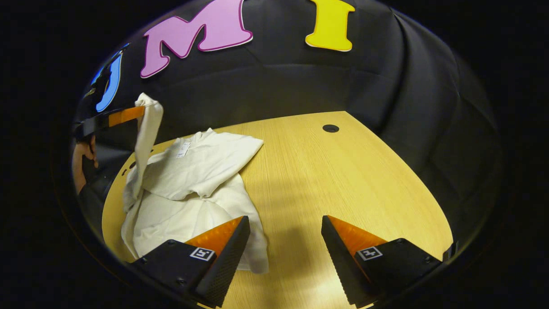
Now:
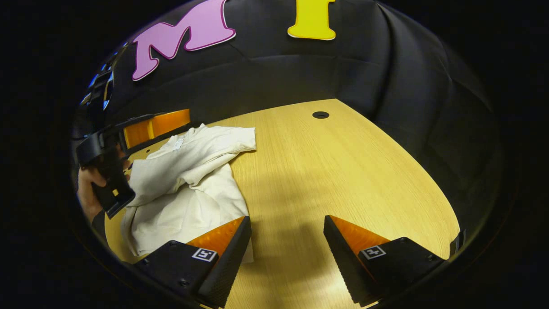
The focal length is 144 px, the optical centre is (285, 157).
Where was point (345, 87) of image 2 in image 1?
[356, 100]
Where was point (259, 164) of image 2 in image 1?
[271, 177]
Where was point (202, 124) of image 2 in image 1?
[210, 129]
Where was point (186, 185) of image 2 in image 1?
[196, 195]
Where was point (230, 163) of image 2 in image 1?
[240, 173]
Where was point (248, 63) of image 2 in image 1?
[262, 70]
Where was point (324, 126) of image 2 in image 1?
[333, 139]
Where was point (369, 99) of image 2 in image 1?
[378, 113]
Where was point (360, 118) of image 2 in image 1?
[369, 133]
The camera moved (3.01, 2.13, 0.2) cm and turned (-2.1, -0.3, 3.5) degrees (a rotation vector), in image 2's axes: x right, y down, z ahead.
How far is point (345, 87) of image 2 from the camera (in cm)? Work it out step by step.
In image 1: (356, 100)
Lens distortion: too large to triangulate
Estimated depth: about 50.3 cm
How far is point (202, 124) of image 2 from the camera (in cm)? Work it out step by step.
In image 1: (210, 129)
Lens distortion: too large to triangulate
Estimated depth: about 48.8 cm
